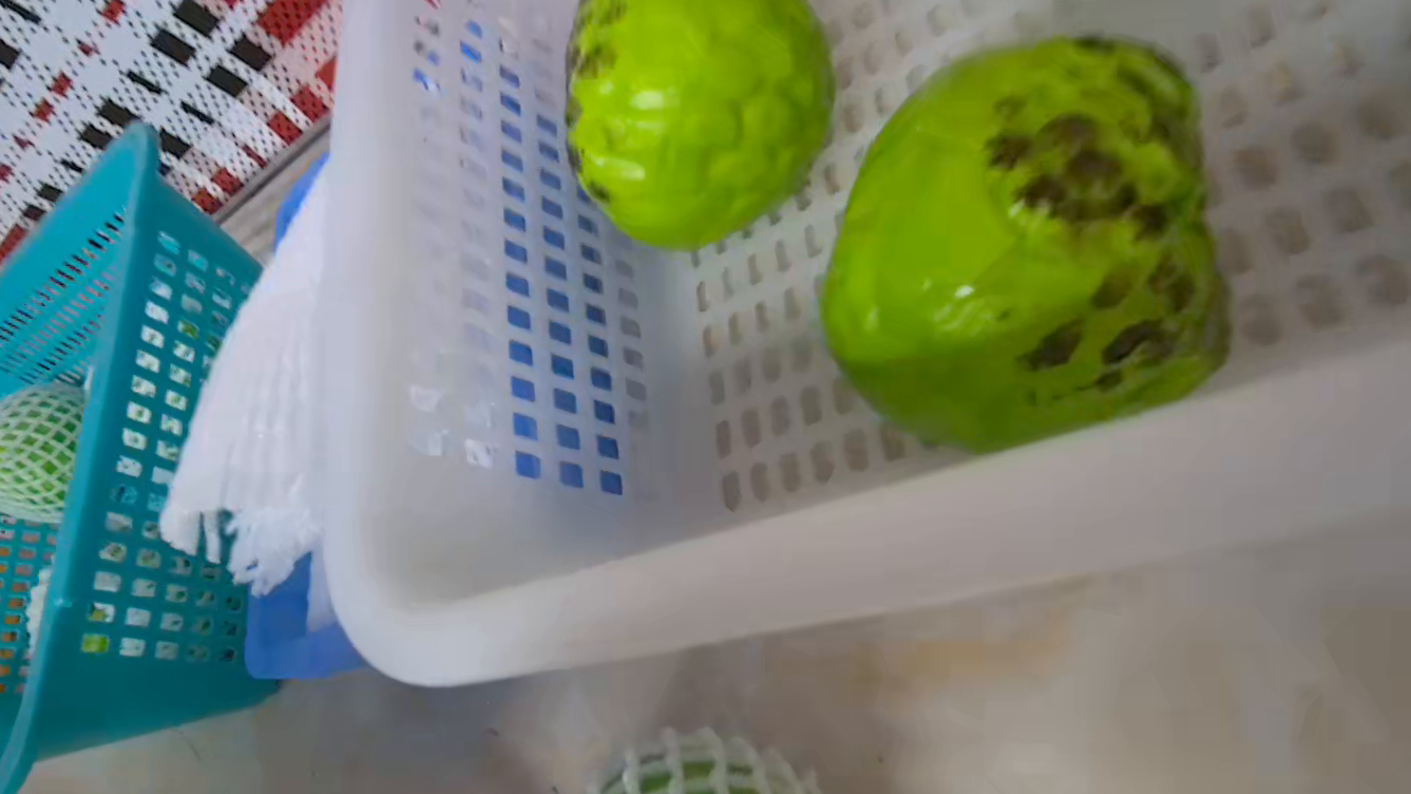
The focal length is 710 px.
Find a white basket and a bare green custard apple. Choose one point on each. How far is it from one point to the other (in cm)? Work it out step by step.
White basket: pixel (1390, 11), depth ≈ 14.5 cm
Bare green custard apple: pixel (701, 55), depth ≈ 17.0 cm
Difference across the image ≈ 13.9 cm
Depth difference = 17.0 − 14.5 = 2.5 cm
Distance = √(difference across the image² + depth difference²) = √(13.9² + 2.5²) = 14.1 cm
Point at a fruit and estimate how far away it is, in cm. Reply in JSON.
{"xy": [1025, 292], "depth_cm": 11.4}
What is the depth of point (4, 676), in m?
0.475
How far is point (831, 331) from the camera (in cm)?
14.4
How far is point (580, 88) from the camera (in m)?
0.181
